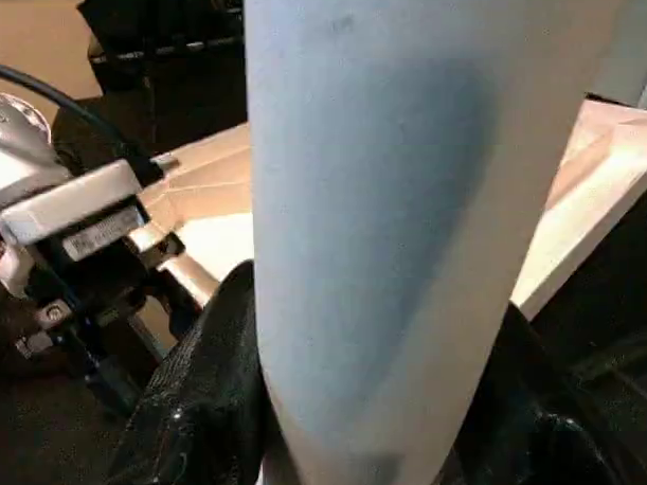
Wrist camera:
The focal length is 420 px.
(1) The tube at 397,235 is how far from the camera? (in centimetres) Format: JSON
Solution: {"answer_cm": 5.1}
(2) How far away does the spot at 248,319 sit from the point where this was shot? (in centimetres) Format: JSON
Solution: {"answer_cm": 7.3}
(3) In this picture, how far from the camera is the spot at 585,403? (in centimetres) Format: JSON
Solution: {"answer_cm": 6.1}
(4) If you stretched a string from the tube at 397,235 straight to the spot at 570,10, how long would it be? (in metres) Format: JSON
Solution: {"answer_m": 0.030}
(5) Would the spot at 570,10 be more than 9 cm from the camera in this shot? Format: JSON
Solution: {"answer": false}
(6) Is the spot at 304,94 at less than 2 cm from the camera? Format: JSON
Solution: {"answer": false}
